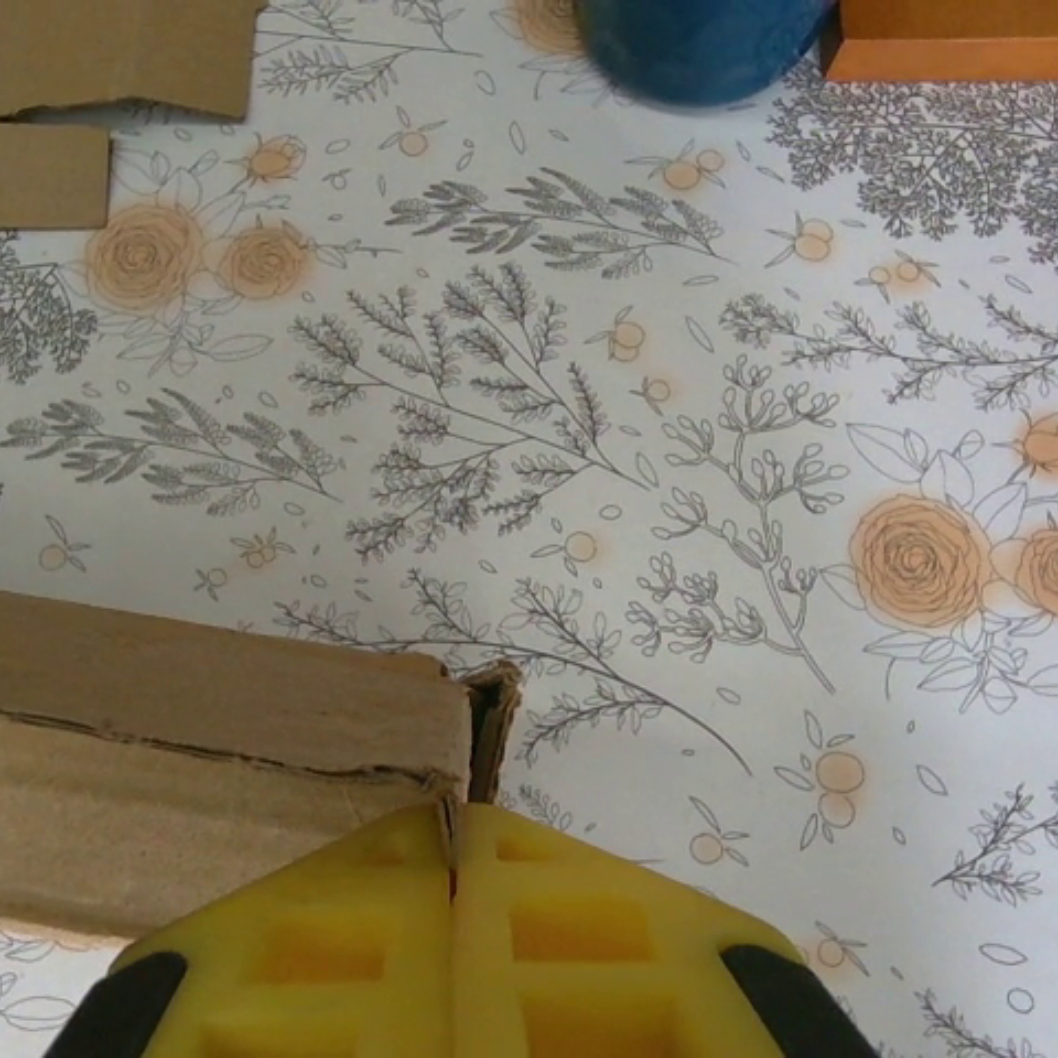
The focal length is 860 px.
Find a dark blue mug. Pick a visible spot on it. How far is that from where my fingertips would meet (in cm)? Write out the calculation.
Where the fingertips would meet: pixel (451, 856), depth ≈ 9.3 cm
Dark blue mug: pixel (691, 54), depth ≈ 25.9 cm
Forward = object depth − fingertip depth = 25.9 − 9.3 = 16.6 cm
Right of the fingertips ≈ 7.5 cm
Down from the fingertips ≈ -18.0 cm
Distance = √(forward² + right² + down²) = √(16.6² + 7.5² + (-18.0)²) = 25.6 cm
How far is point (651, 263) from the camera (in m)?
0.274
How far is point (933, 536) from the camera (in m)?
0.249
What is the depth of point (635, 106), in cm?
28.8
